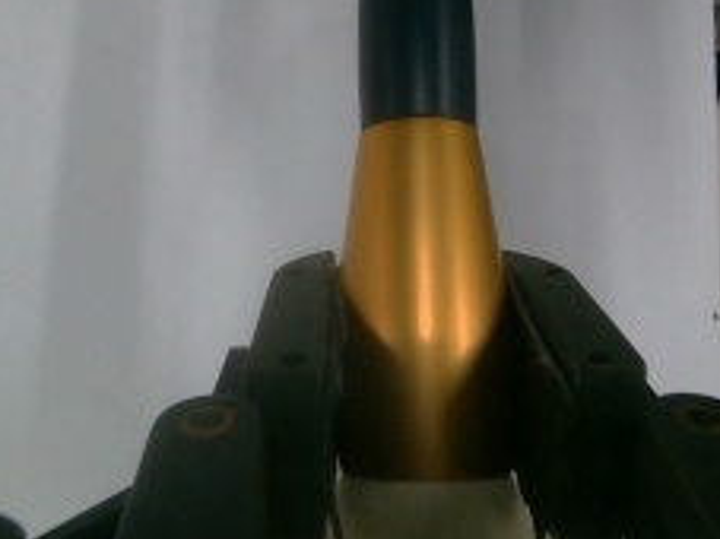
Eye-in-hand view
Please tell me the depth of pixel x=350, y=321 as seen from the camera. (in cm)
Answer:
8.2 centimetres.
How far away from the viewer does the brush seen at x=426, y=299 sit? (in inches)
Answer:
3.1 inches.
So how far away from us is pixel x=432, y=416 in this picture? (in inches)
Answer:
3.0 inches.
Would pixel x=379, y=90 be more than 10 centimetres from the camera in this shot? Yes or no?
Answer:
No.
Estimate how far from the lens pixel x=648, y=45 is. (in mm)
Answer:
218 millimetres.
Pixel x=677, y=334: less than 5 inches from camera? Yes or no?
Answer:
No.
